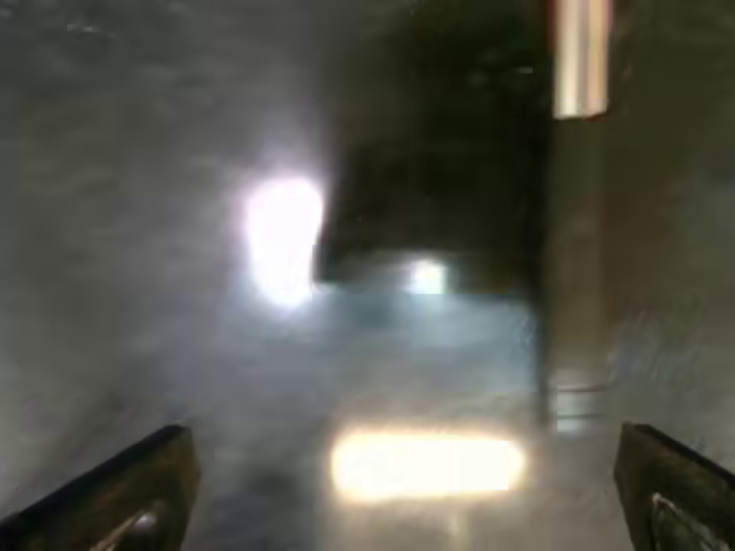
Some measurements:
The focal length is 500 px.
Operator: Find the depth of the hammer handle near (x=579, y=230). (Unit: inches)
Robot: about 6.3in
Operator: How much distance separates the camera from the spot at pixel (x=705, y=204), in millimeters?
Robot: about 158mm
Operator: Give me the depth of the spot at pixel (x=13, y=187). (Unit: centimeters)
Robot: about 17.1cm
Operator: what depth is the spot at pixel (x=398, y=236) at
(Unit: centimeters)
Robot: about 16.5cm
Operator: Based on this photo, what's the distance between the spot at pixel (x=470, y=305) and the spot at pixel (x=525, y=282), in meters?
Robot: about 0.020m
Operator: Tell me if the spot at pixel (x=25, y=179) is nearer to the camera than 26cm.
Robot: yes
